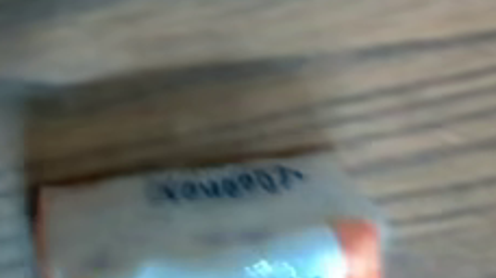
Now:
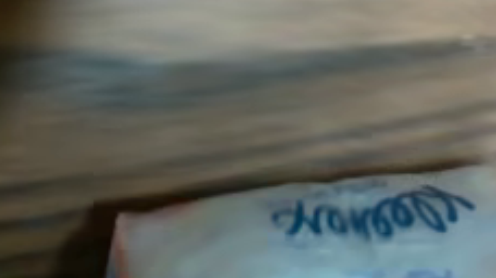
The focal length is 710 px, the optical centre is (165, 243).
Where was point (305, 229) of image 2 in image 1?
[186, 197]
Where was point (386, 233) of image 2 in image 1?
[235, 197]
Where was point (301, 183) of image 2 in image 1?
[193, 165]
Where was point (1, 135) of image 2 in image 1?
out of view
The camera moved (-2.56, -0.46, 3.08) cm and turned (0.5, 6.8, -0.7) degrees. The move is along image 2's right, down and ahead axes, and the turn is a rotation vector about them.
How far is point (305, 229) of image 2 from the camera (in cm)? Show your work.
Same point in image 1: (186, 197)
Lens distortion: small
Corrected for the turn = (186, 197) rotated by (-0.5, -6.8, 0.7) degrees = (102, 203)
Parallax in x = 102 − 305 = -203 px
Pixels from centre = 102 − 165 = -63 px
Depth = (focal length × move right − pixels from centre × move ahead) / parallax = (710 × (-2.56) − (-63) × 3.08) / (-203) = (-1817.6 − (-194.04)) / (-203) = -1623.56 / (-203) = 8.0 cm
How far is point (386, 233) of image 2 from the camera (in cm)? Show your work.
Same point in image 1: (235, 197)
Lens distortion: small
Corrected for the turn = (235, 197) rotated by (-0.5, -6.8, 0.7) degrees = (151, 204)
Parallax in x = 151 − 386 = -235 px
Pixels from centre = 151 − 165 = -14 px
Depth = (focal length × move right − pixels from centre × move ahead) / parallax = (710 × (-2.56) − (-14) × 3.08) / (-235) = (-1817.6 − (-43.12)) / (-235) = -1774.48 / (-235) = 7.6 cm
